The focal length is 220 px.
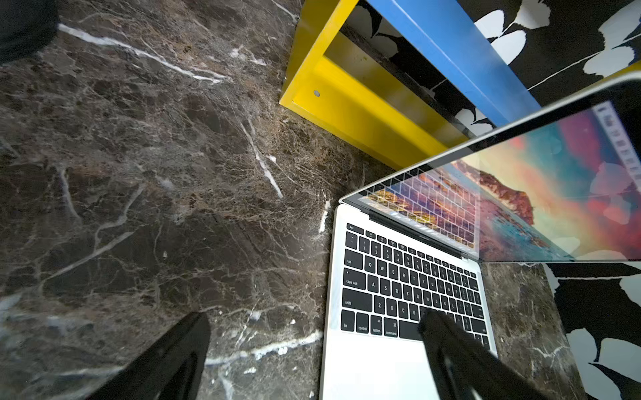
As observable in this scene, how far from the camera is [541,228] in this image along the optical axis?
23.9cm

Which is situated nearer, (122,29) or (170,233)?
(170,233)

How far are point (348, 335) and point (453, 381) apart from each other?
14.4 cm

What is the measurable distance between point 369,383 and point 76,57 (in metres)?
0.35

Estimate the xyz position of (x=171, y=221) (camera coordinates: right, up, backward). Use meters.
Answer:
(-0.108, -0.020, -0.170)

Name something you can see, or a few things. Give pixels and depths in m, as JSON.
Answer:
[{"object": "laptop", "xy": [364, 367], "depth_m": 0.207}]

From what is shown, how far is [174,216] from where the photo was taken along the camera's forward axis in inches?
6.79

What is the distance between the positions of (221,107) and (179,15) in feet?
0.34

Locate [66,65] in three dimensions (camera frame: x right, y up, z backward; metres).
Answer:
(-0.184, 0.089, -0.166)

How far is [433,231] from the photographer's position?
29.7 cm

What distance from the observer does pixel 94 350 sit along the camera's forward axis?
5.09 inches

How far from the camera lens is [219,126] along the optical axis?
0.22 metres

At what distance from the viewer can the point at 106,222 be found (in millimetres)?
150

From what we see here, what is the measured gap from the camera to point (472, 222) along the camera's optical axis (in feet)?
0.84

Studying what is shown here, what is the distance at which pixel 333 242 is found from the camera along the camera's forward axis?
0.784ft

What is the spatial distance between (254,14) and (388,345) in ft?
1.32

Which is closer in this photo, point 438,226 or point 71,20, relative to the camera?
point 71,20

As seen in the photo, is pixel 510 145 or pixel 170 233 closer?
pixel 510 145
